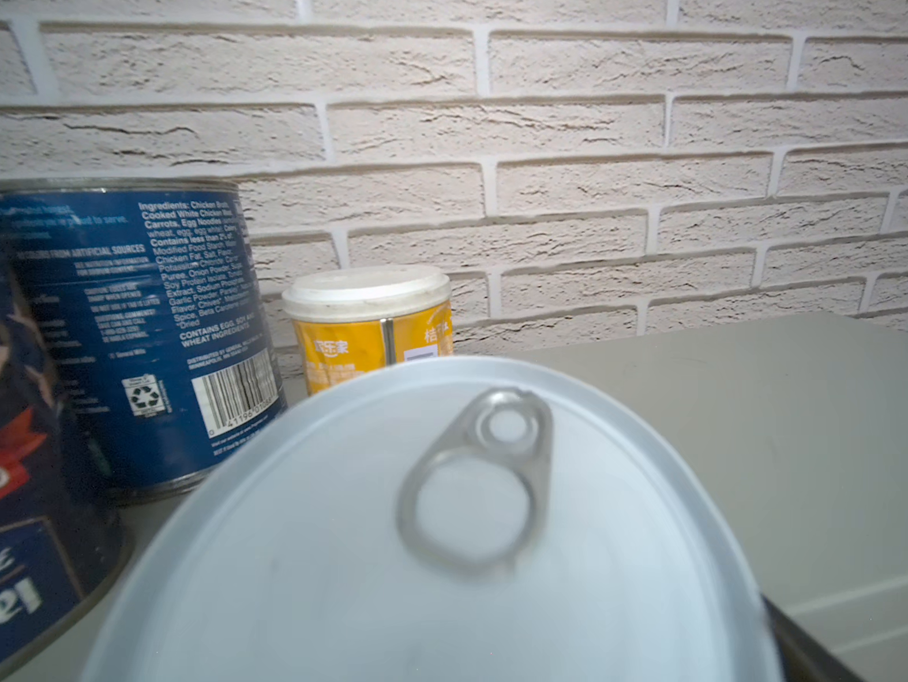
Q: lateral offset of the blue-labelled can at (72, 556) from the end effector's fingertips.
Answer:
That's 0.120 m left.
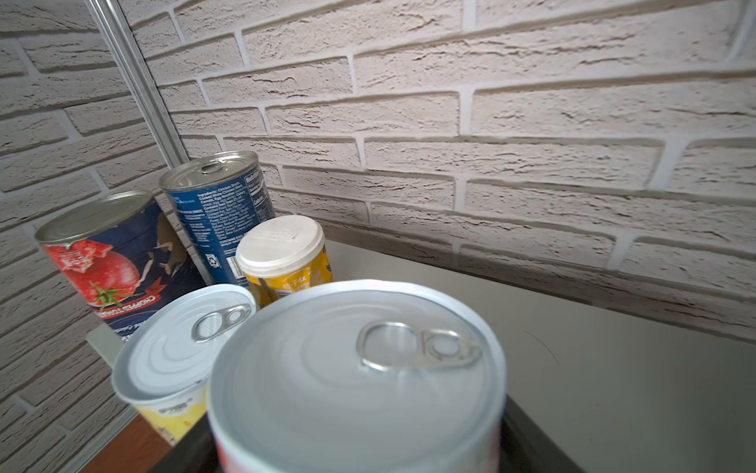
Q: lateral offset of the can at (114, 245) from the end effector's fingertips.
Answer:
That's 0.172 m left.
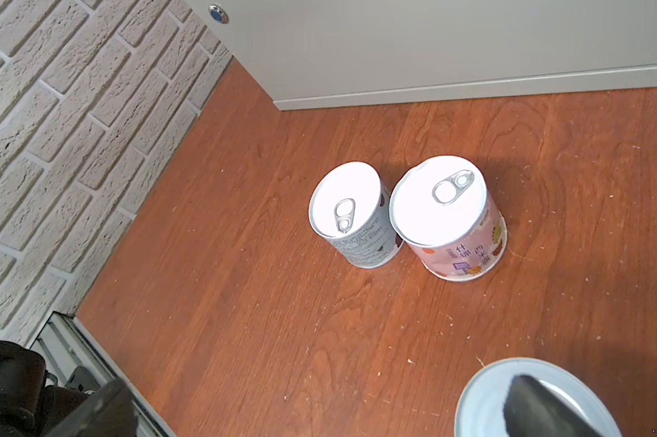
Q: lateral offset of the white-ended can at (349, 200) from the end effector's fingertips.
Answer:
That's 0.032 m right.
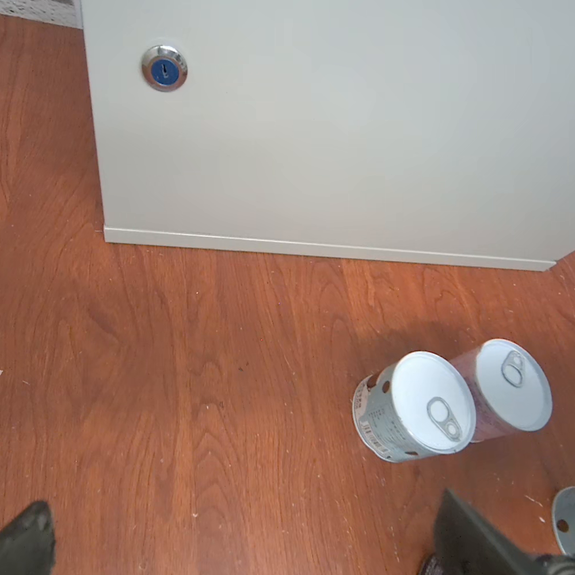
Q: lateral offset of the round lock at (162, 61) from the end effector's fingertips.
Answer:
That's 0.044 m left.
